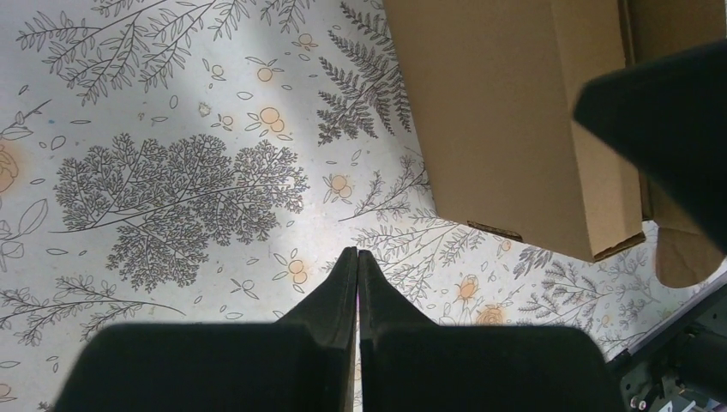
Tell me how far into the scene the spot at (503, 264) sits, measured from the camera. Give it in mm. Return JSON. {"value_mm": 300}
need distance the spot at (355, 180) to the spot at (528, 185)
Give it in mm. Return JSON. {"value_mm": 114}
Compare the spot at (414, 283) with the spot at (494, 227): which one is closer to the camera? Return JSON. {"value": "spot at (494, 227)"}
